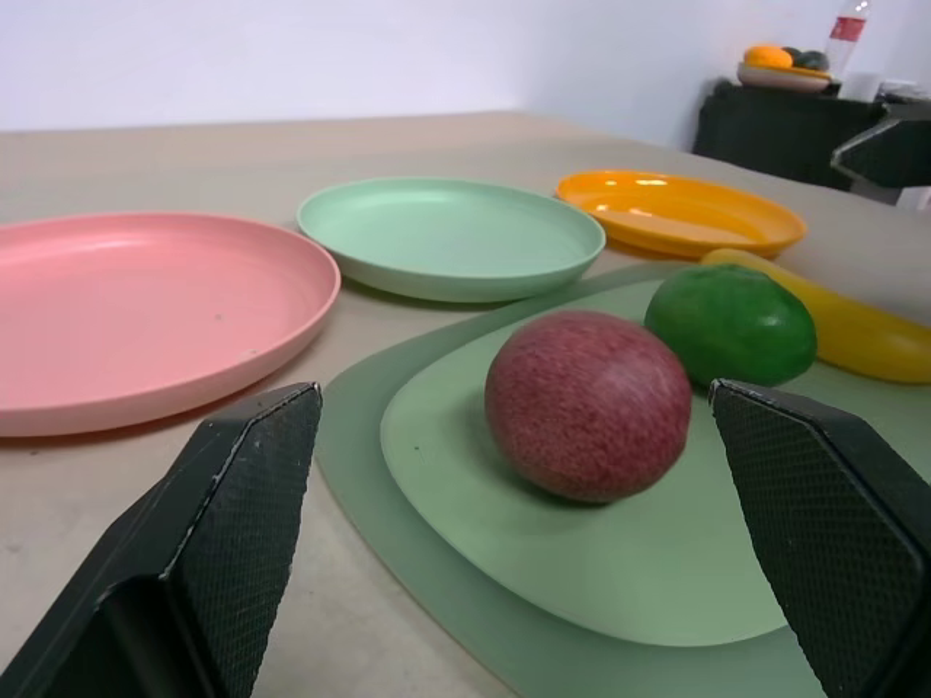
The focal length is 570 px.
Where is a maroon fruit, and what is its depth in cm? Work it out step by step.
Position in the image: (586, 393)
Opposite edges: (489, 373), (685, 438)
Size in pixels = sqrt((685 - 489)^2 + (438 - 373)^2) = 206 px
Physical size: about 5.8 cm
Distance from the camera = focal length * physical size / size in pixels = 570 * 5.8 / 206 = 16.0 cm
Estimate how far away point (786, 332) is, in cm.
21.3
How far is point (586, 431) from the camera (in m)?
0.151
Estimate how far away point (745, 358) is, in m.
0.215
